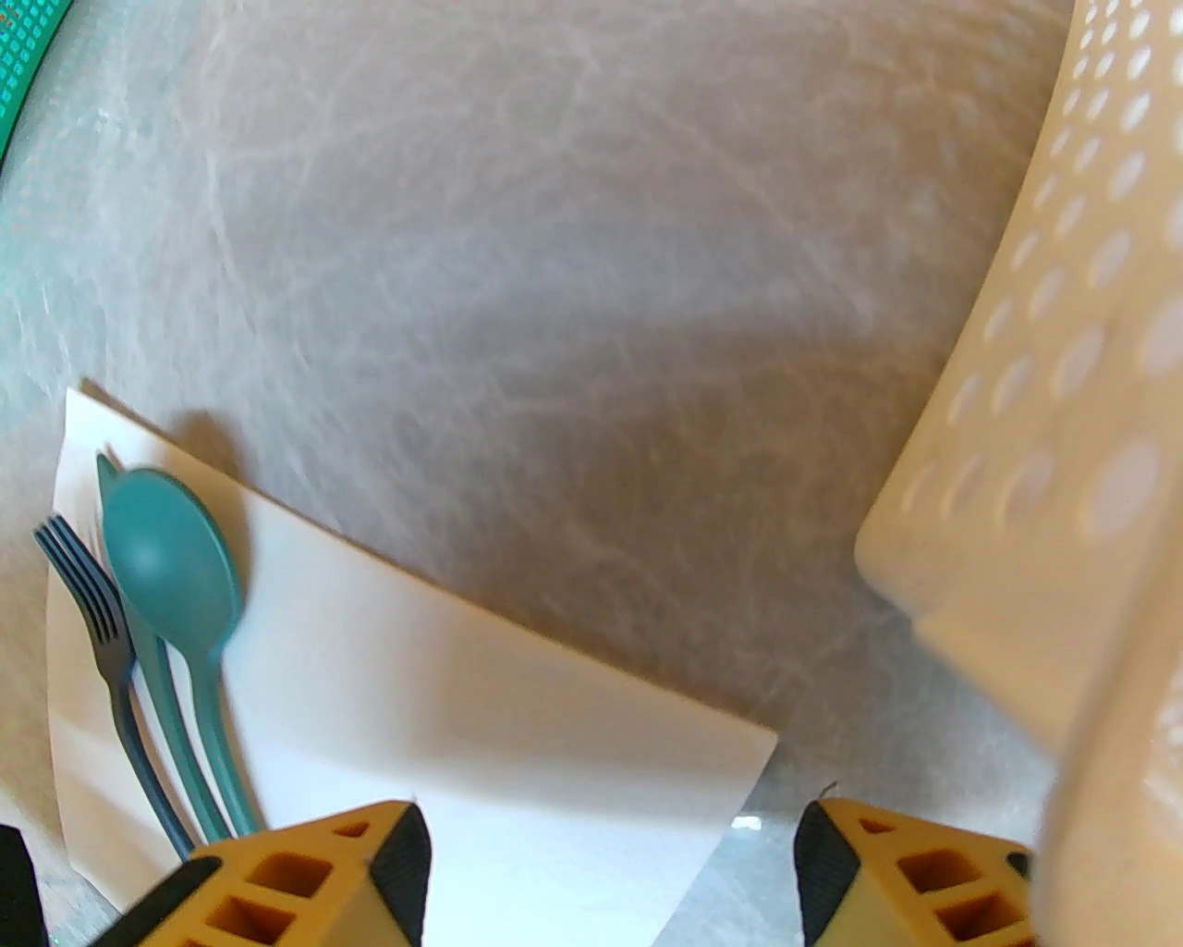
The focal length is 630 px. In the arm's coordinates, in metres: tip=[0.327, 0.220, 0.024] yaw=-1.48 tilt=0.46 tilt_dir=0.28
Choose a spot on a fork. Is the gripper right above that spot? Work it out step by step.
Fork: pixel (96, 596)
Spot straight below the gripper: (621, 763)
Error right in the picture ≈ -0.137 m
Error up in the picture ≈ 0.026 m
Picture right, in the arm's axes = (cos(yaw), sin(yaw)) = (cos(-1.48), sin(-1.48)) = (0.091, -0.996)
Picture up, in the arm's axes = (-sin(yaw), cos(yaw)) = (0.996, 0.091)
Move = error right · picture right + error up · picture up = -0.137 · (0.091, -0.996) + 0.026 · (0.996, 0.091) = (0.013, 0.139) m
Goal = tip + move = (0.327, 0.220) + (0.013, 0.139) = (0.340, 0.359) m
Length of the move = √(0.013² + 0.139²) = 0.140 m
Lined up (within 0.02 m)? 0.140 ≥ 0.02, so no
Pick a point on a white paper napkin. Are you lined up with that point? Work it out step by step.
White paper napkin: pixel (577, 793)
Spot straight below the gripper: (621, 763)
Error right in the picture ≈ -0.009 m
Error up in the picture ≈ -0.007 m
Picture right, in the arm's axes = (cos(yaw), sin(yaw)) = (cos(-1.48), sin(-1.48)) = (0.091, -0.996)
Picture up, in the arm's axes = (-sin(yaw), cos(yaw)) = (0.996, 0.091)
Move = error right · picture right + error up · picture up = -0.009 · (0.091, -0.996) + (-0.007) · (0.996, 0.091) = (-0.008, 0.008) m
Goal = tip + move = (0.327, 0.220) + (-0.008, 0.008) = (0.319, 0.228) m
Length of the move = √((-0.008)² + 0.008²) = 0.011 m
Lined up (within 0.02 m)? 0.011 < 0.02, so yes
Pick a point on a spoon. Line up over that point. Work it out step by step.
Spoon: pixel (174, 573)
Spot straight below the gripper: (621, 763)
Error right in the picture ≈ -0.097 m
Error up in the picture ≈ 0.035 m
Picture right, in the arm's axes = (cos(yaw), sin(yaw)) = (cos(-1.48), sin(-1.48)) = (0.091, -0.996)
Picture up, in the arm's axes = (-sin(yaw), cos(yaw)) = (0.996, 0.091)
Move = error right · picture right + error up · picture up = -0.097 · (0.091, -0.996) + 0.035 · (0.996, 0.091) = (0.026, 0.100) m
Goal = tip + move = (0.327, 0.220) + (0.026, 0.100) = (0.353, 0.320) m
Length of the move = √(0.026² + 0.100²) = 0.103 m
Lined up already (within 0.02 m)? 0.103 ≥ 0.02, so no
